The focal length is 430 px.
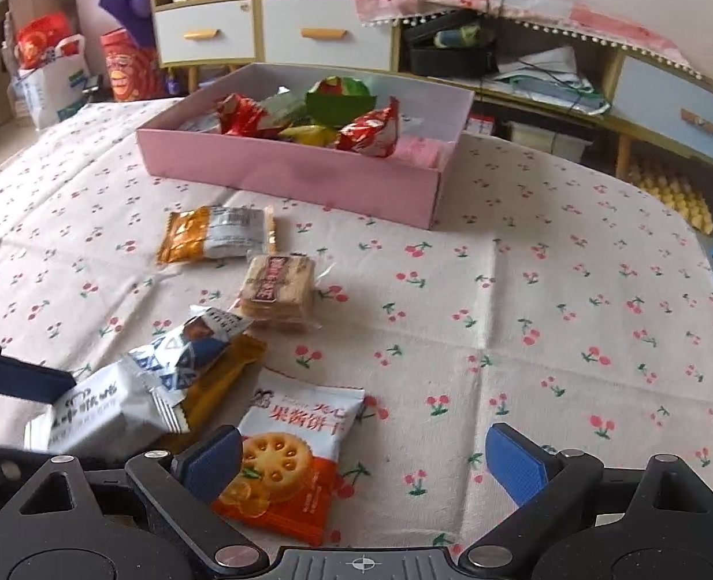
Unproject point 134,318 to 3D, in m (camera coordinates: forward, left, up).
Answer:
(0.218, 0.124, -0.014)

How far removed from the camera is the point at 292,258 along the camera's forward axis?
0.23m

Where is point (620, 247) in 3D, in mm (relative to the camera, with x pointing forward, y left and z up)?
(283, -199, 36)

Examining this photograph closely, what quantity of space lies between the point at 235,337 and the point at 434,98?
32.9 centimetres

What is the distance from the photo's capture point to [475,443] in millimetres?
173

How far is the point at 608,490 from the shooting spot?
0.234 ft

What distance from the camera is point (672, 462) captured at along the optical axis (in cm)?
7.1

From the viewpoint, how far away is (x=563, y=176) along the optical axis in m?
0.36

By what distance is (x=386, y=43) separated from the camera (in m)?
0.93

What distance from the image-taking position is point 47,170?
37.0 centimetres

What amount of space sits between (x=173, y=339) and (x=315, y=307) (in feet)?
0.27

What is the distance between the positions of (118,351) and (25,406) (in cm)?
6.3

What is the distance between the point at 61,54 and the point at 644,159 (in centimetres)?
209.1

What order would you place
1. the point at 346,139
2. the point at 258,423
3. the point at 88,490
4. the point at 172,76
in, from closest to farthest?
the point at 88,490
the point at 258,423
the point at 346,139
the point at 172,76

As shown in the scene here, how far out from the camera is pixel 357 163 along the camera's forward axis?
0.27 m

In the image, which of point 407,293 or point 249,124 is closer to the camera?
point 407,293

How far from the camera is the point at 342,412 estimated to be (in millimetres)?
175

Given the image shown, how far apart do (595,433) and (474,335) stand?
81mm

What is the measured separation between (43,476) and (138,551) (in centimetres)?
3.7

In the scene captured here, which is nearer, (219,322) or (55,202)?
(219,322)

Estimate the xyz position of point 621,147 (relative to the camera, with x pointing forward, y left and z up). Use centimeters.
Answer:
(90.6, -66.7, 37.8)

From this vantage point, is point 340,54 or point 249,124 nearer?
point 249,124

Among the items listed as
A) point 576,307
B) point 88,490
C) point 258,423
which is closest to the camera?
point 88,490
